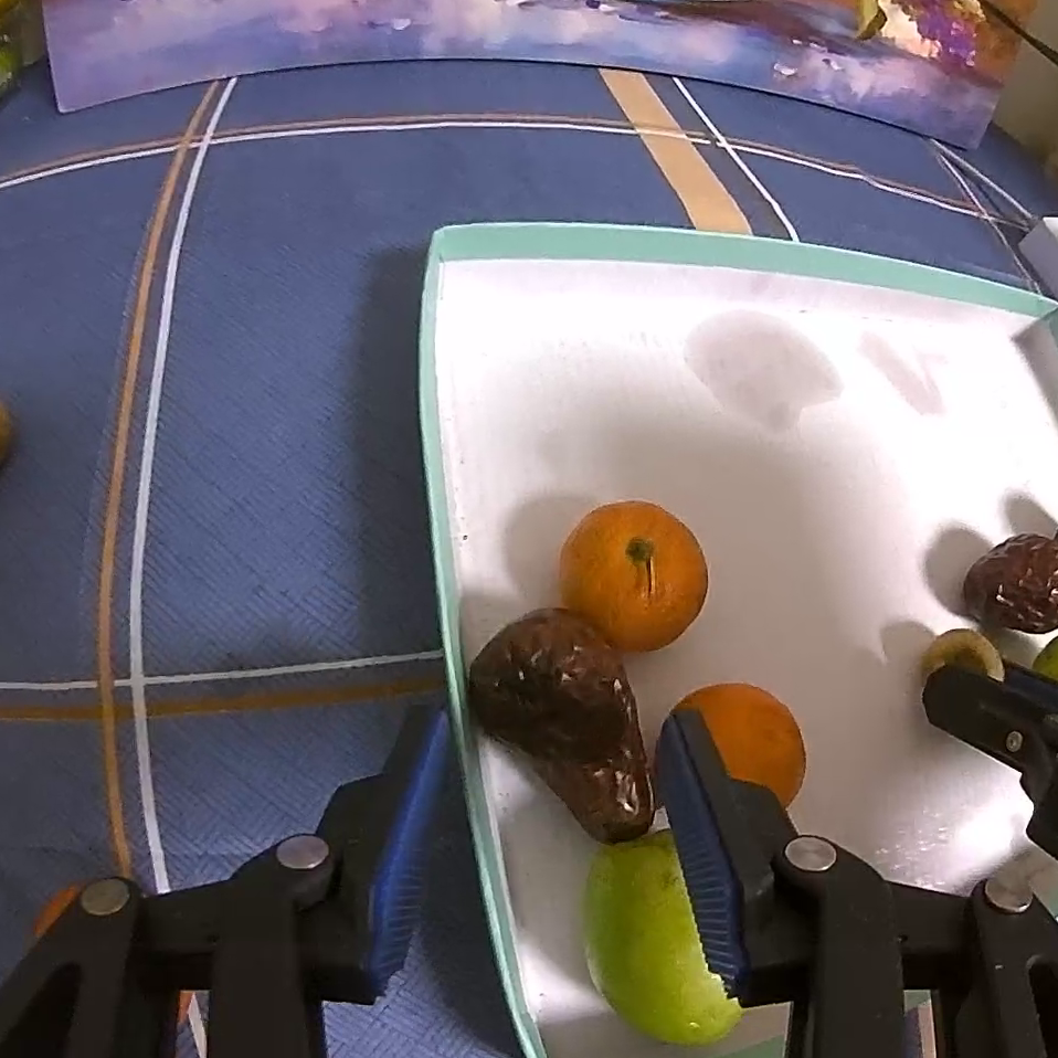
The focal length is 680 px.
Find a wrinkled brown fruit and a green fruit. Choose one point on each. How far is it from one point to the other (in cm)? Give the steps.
Wrinkled brown fruit: at (551, 693), depth ~ 13.7 cm
Green fruit: at (644, 947), depth ~ 11.5 cm
Gap across the image ~ 5.2 cm
Depth gap = 13.7 - 11.5 = 2.2 cm
Distance = sqrt(gap across the image**2 + depth gap**2) = sqrt(5.2**2 + 2.2**2) = 5.6 cm
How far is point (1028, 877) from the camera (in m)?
0.164
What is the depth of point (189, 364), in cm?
18.3
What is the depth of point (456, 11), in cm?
25.6
